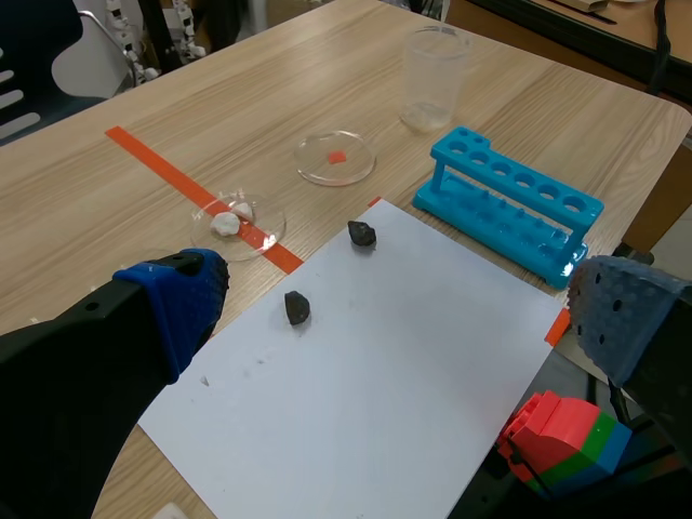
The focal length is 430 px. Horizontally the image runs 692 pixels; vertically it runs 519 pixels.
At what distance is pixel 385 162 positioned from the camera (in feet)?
1.587

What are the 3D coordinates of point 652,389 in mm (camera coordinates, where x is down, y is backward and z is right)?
(25, -85, 61)

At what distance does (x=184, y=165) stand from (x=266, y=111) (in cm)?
13.5

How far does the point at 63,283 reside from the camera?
37.1cm

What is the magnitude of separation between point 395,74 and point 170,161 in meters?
0.339

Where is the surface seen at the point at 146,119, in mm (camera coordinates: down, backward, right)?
(-186, -529, -255)

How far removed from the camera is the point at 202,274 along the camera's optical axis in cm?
10.6

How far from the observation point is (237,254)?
0.396 meters

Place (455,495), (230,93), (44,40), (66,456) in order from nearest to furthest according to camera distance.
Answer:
1. (66,456)
2. (455,495)
3. (230,93)
4. (44,40)

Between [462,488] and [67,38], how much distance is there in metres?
1.178

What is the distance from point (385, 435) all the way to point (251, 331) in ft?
0.438

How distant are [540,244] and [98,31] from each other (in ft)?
6.184

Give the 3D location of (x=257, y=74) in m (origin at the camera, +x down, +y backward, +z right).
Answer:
(-0.276, -0.604, -0.131)

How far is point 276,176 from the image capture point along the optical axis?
46.5 centimetres

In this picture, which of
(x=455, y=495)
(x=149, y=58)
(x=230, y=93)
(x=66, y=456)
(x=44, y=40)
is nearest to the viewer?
(x=66, y=456)

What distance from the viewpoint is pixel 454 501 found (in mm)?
273

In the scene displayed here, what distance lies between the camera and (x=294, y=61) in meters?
0.628

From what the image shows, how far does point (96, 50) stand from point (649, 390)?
2.030 meters

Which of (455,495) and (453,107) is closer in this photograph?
(455,495)

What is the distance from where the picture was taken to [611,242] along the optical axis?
416mm

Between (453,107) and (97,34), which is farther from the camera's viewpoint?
(97,34)

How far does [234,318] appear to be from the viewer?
1.162 feet

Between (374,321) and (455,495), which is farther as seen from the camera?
(374,321)
